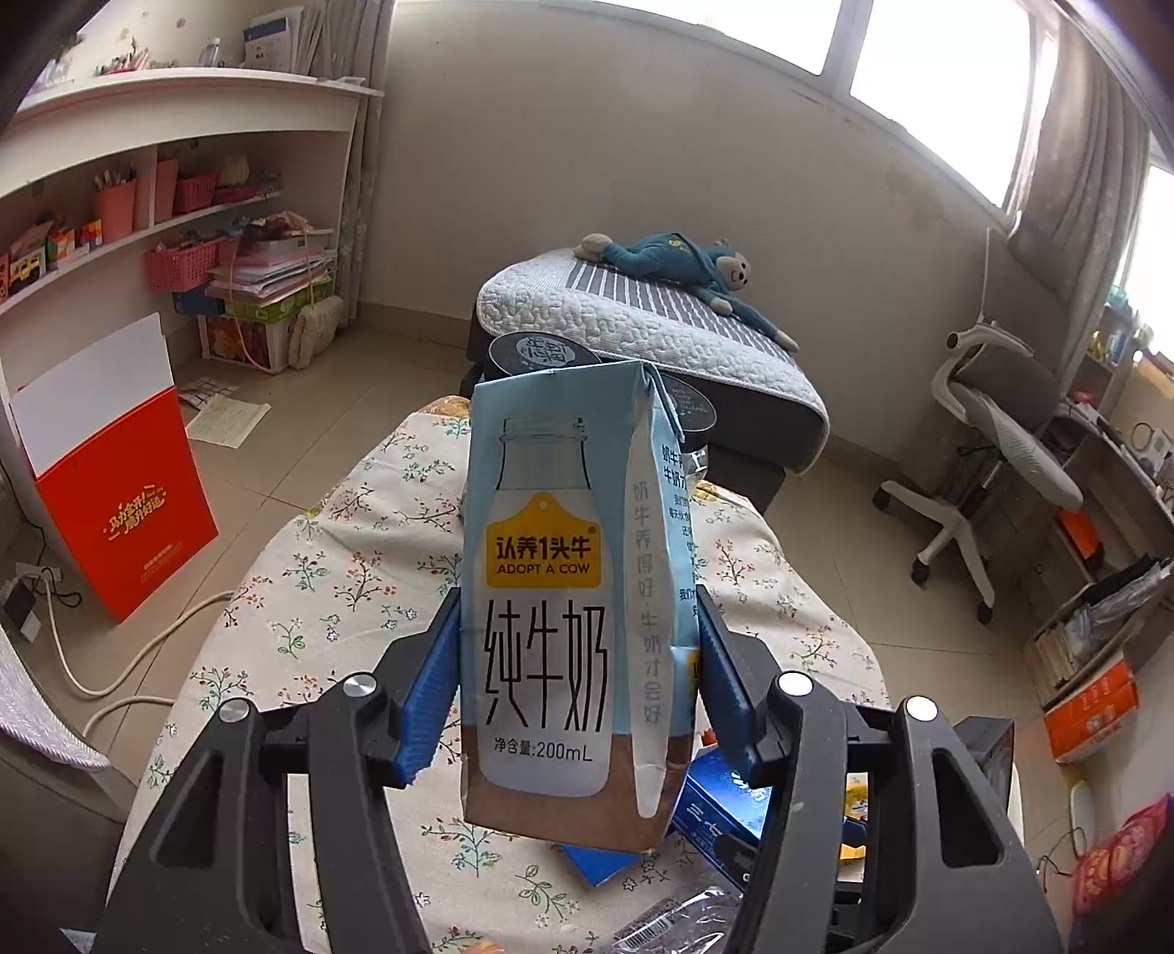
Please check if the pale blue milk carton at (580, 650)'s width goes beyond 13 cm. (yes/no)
no
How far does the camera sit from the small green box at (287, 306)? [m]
The small green box at (287, 306) lies at roughly 0.859 m from the camera.
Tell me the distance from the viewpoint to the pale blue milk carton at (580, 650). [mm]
From the viewpoint of this photo, the pale blue milk carton at (580, 650) is 94 mm away.
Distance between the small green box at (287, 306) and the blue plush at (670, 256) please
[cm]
The distance from the small green box at (287, 306) to the blue plush at (670, 256) is 88.1 cm.
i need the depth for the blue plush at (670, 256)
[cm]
Along the camera's viewing axis, the blue plush at (670, 256) is 80.0 cm out.
